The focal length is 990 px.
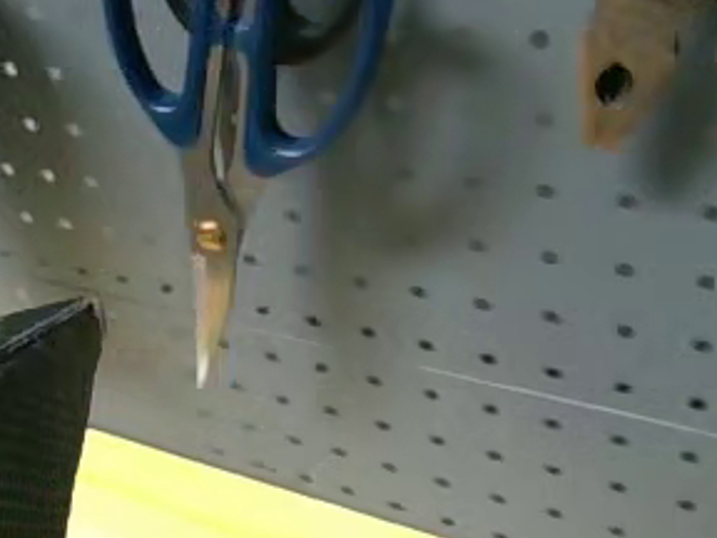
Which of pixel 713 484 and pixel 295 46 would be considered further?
pixel 713 484

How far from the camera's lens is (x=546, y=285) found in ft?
1.10

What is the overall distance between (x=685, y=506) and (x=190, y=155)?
0.23 meters

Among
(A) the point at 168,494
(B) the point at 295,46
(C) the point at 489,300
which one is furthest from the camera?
(A) the point at 168,494

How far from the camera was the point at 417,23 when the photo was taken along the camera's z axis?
291mm

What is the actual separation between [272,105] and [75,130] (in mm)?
140

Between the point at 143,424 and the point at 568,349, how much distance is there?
9.82 inches

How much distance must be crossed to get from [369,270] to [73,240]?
0.15 meters

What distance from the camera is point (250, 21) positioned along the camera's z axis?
0.869 feet

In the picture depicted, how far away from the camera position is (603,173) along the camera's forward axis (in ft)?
0.97

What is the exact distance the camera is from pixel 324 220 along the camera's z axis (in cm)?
36.2

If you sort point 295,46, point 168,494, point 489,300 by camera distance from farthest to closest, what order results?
point 168,494
point 489,300
point 295,46

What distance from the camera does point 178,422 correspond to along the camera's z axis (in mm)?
492

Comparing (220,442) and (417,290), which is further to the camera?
(220,442)

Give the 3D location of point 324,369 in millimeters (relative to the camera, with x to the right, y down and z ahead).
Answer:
(-15, 43, 421)

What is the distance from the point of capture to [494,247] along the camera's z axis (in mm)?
335

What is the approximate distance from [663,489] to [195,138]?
22.2 centimetres

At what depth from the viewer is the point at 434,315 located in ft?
1.22

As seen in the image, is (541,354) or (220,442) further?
(220,442)

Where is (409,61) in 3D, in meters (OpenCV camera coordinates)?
(0.015, -0.063, 0.301)

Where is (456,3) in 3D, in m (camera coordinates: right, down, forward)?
(0.028, -0.076, 0.282)

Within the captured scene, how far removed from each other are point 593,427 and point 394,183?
4.79 inches

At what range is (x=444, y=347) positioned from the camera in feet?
1.24
